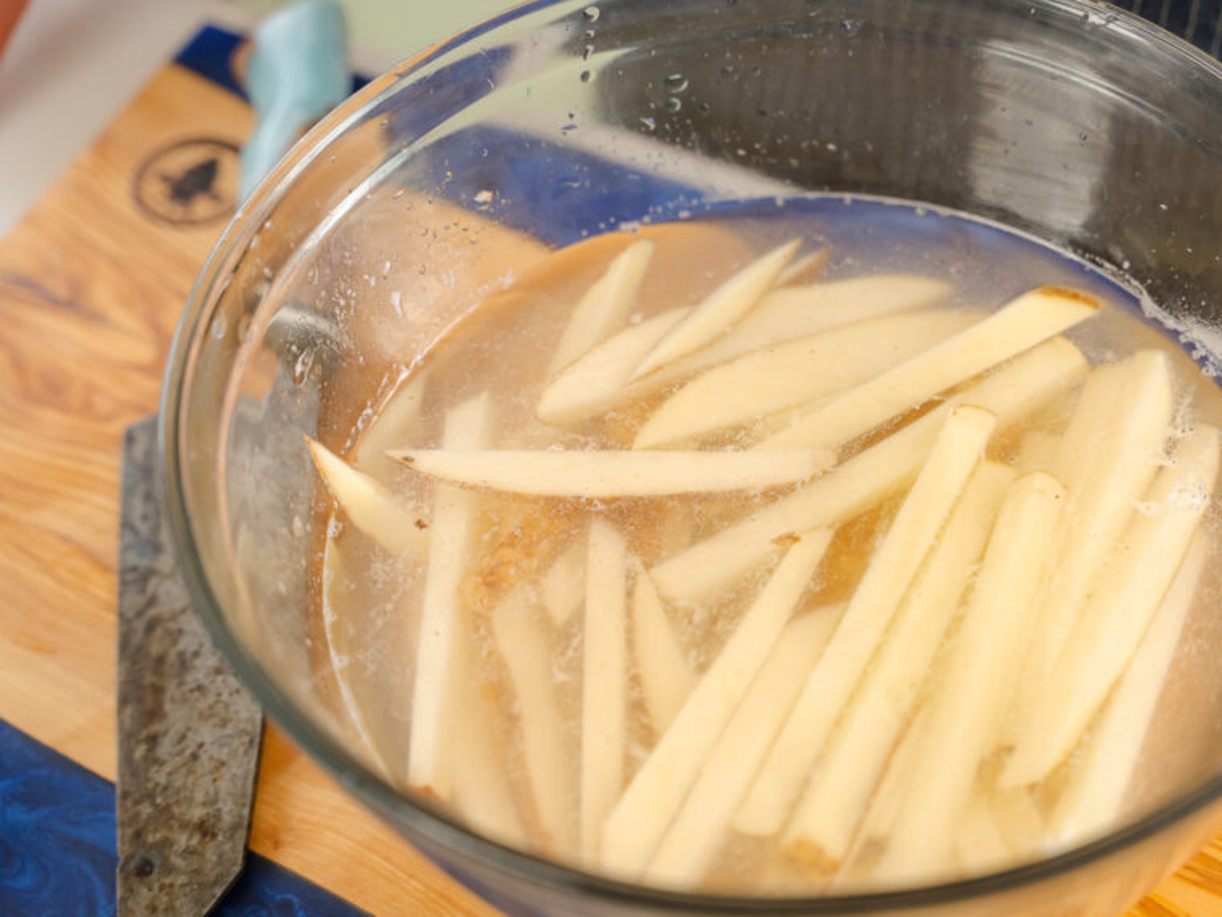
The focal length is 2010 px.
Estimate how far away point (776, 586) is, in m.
0.37
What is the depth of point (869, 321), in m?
0.42
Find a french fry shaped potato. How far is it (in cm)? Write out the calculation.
Location: (617, 471)
Edge pixels: (394, 455), (827, 468)
Size in the image = √((827 − 394)² + (468 − 455)²) = 433 px
Physical size ≈ 8.3 cm
Depth = focal length × physical size / size in the image = 2010 × 8.3 / 433 = 38.5 cm
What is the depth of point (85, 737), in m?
0.42
